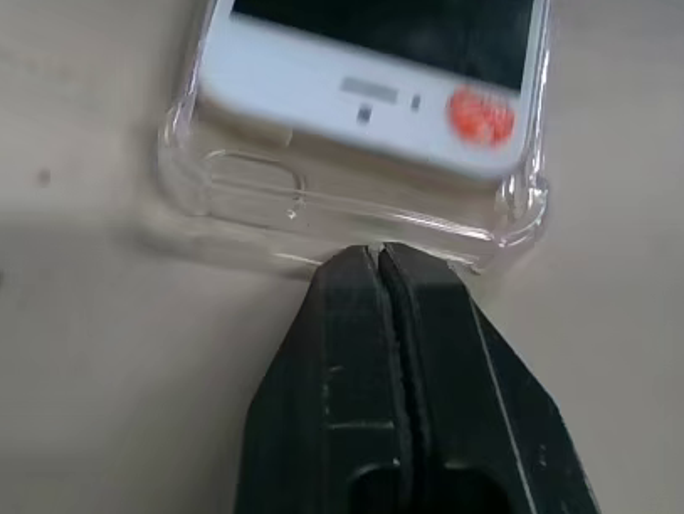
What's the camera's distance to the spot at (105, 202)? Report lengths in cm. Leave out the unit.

9.5

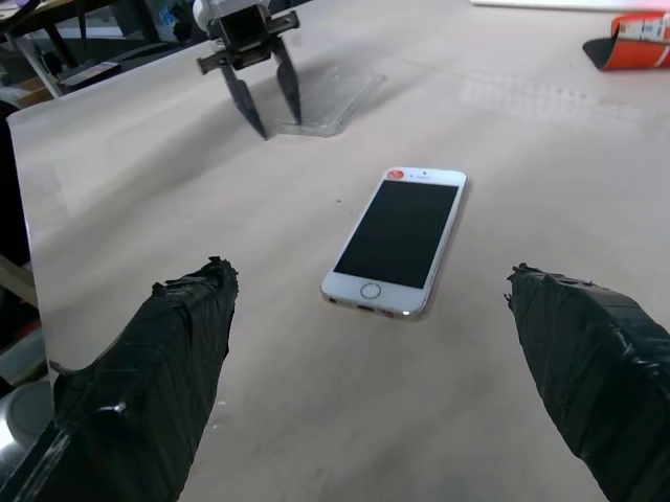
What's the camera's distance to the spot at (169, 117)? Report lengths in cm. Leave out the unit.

44.6

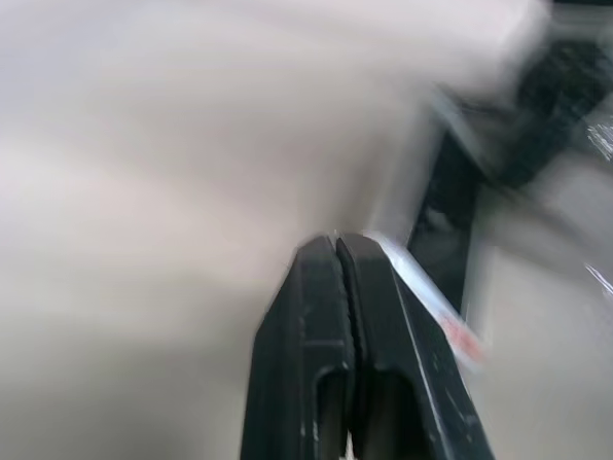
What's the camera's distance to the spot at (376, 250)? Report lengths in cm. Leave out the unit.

7.7

